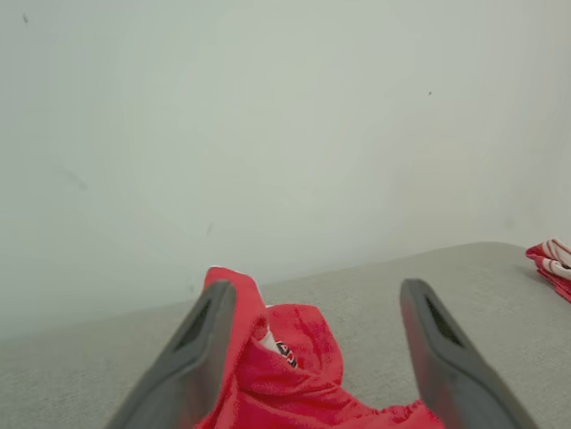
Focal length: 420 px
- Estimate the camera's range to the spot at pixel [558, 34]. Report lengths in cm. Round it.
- 79 cm
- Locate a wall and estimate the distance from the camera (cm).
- [189, 105], 52 cm
